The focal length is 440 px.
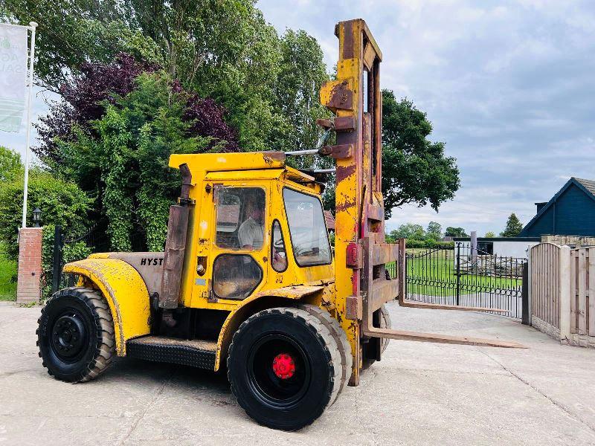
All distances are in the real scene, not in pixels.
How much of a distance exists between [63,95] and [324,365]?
53.8 feet

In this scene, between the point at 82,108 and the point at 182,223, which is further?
the point at 82,108

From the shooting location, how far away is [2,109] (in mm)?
12000

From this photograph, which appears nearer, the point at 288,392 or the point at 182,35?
the point at 288,392

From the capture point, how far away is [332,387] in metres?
3.75

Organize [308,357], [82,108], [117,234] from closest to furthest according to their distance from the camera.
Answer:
[308,357], [117,234], [82,108]

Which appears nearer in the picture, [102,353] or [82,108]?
[102,353]

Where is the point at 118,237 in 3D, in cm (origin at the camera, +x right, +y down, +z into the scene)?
(-524, 43, 1279)

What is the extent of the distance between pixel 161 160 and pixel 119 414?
8888 mm

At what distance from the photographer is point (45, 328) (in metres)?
5.30

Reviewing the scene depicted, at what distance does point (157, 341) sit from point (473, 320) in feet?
28.9

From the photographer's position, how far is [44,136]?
1694 centimetres

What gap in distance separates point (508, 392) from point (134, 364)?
15.8 feet

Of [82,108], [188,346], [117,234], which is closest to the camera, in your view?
[188,346]

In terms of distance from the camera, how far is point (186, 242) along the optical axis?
4.96 m

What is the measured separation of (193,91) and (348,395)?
15.6 meters

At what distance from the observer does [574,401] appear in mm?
5105

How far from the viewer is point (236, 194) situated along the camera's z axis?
4.74m

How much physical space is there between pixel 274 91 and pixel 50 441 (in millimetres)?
27154

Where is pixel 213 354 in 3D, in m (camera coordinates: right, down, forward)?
(-0.86, 1.35, 4.45)

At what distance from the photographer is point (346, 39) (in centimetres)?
427

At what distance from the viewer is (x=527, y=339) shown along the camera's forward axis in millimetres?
8945

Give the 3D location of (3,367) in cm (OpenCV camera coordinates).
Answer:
(-385, 189, 571)
